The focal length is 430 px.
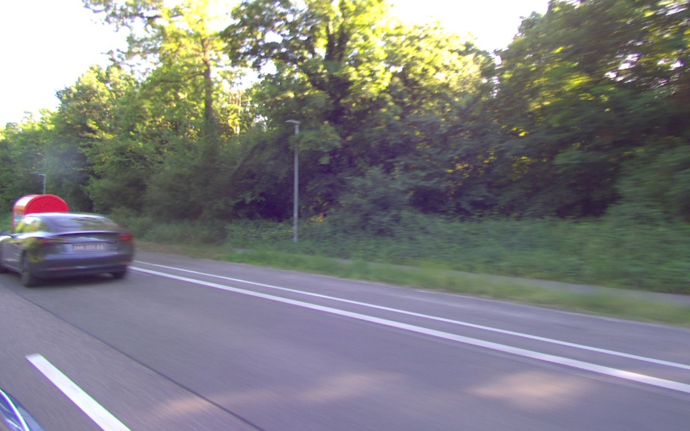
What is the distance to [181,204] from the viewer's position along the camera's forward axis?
1336 centimetres

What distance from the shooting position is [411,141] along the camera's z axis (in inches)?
824

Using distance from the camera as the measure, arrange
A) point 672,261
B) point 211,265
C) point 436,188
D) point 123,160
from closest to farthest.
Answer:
point 672,261 < point 211,265 < point 436,188 < point 123,160

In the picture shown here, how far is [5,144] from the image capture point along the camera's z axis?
7156cm

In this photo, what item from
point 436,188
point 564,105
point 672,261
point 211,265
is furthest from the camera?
point 436,188

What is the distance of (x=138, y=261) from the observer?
7.72m

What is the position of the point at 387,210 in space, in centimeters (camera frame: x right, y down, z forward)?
(162, -19, 1633)

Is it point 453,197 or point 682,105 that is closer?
point 682,105

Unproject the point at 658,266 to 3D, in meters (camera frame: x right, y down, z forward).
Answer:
(7.04, 1.12, 9.49)

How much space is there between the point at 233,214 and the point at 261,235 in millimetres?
3458

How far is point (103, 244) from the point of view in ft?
24.1

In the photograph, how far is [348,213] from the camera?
701 inches

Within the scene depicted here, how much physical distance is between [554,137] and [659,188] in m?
4.58

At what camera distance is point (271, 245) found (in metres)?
19.4

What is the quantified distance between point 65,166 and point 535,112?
5019 cm

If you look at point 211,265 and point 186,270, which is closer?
point 186,270

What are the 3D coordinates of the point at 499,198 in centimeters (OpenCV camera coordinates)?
(642, -69, 1766)

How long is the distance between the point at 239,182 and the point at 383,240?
564 inches

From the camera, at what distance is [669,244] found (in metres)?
10.0

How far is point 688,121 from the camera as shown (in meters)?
13.4

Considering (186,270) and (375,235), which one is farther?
(375,235)

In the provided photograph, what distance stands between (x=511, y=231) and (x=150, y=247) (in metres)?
10.5

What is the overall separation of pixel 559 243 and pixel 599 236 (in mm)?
997
